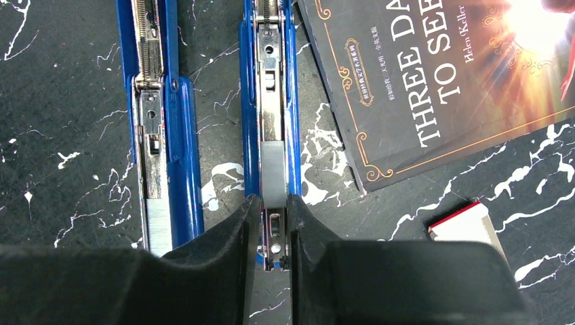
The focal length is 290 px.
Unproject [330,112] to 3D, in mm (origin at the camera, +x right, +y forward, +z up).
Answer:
(26, 183, 33)

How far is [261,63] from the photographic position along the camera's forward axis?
0.15m

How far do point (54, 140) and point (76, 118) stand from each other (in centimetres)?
1.9

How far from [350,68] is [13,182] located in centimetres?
21.3

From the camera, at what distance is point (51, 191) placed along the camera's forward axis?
0.590 feet

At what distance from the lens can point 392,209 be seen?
19.8cm

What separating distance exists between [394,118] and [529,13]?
98 mm

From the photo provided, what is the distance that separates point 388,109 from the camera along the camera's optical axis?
0.576 ft

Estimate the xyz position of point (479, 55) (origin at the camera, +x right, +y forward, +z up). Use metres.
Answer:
(0.114, 0.173, 0.065)

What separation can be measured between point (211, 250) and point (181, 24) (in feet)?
0.47

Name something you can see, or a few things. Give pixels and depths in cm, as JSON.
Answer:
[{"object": "book", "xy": [380, 101], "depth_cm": 17.4}, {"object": "small red-and-white box", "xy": [465, 223], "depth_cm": 19.4}]

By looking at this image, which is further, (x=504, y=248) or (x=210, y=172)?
(x=504, y=248)

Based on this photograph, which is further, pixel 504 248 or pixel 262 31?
pixel 504 248

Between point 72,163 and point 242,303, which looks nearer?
point 242,303

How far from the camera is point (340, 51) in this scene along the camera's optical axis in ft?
0.54

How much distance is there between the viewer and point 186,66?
17.2 cm

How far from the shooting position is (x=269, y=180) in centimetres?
14.7

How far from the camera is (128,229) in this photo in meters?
0.19
